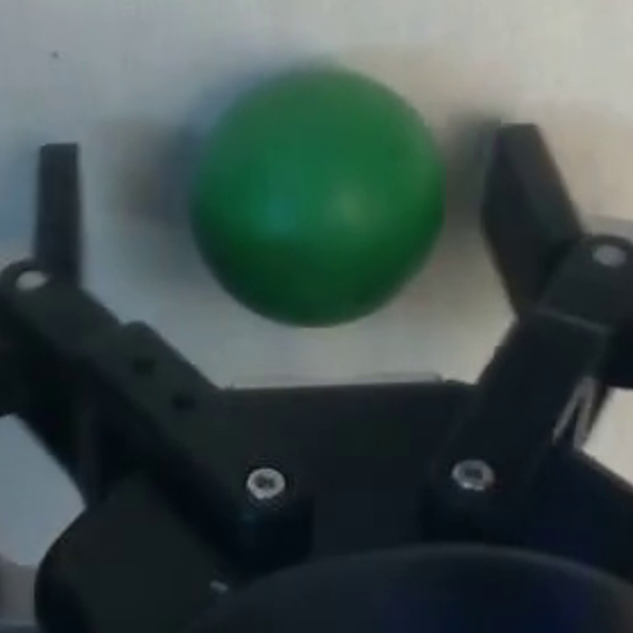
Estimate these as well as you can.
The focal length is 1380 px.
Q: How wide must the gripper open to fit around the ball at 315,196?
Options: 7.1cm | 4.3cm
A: 4.3cm
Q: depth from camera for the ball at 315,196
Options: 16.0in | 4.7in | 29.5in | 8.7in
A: 8.7in
